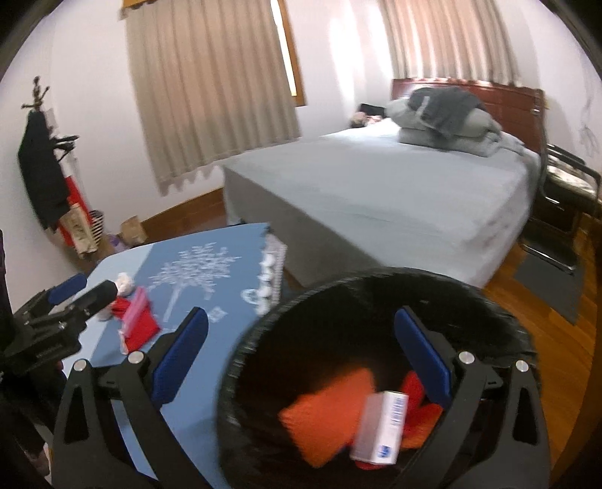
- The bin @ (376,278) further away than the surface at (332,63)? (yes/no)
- no
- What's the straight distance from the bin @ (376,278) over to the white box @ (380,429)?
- 203 mm
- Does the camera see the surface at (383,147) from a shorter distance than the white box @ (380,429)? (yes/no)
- no
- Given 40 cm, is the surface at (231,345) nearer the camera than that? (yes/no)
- yes
